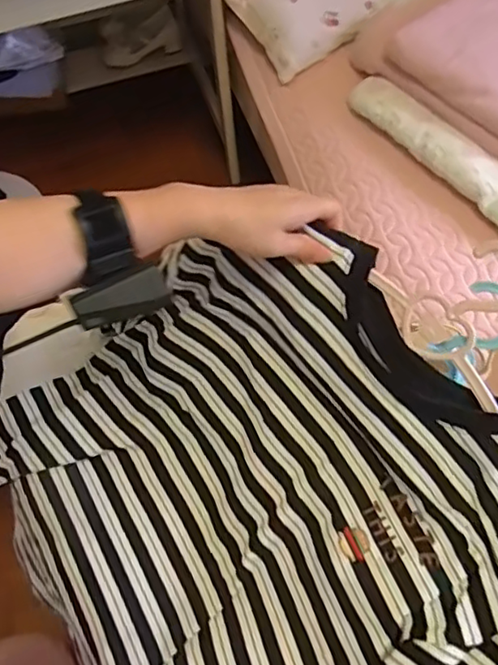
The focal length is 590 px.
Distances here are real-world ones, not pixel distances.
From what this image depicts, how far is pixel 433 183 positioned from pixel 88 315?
2.522 ft

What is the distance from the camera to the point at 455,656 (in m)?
0.468

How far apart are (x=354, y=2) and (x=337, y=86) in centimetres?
17.6

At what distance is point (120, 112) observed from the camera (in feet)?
5.136

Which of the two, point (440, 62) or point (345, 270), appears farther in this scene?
point (440, 62)

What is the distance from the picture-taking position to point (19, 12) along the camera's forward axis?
2.916 feet

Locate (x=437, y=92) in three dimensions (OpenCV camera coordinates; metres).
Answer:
(0.309, -0.398, 0.962)

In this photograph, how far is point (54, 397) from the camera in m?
0.594

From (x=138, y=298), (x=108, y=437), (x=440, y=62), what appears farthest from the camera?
(x=440, y=62)

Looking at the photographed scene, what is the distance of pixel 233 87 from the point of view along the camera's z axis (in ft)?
4.192

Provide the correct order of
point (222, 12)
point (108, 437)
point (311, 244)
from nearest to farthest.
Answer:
point (311, 244)
point (108, 437)
point (222, 12)

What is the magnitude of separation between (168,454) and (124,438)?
0.046 meters

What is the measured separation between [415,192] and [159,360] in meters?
0.620

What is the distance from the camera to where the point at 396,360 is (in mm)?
484

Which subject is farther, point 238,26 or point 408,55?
point 238,26

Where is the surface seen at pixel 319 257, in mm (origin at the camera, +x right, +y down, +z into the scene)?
(56, -62, 483)

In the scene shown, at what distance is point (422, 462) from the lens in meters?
0.500

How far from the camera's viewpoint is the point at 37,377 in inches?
24.76

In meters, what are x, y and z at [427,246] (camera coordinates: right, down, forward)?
(0.287, -0.144, 0.980)

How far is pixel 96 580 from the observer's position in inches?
21.88

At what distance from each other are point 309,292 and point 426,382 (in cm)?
11.2

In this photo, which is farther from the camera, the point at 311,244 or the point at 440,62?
the point at 440,62

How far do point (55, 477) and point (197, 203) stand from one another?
1.013ft
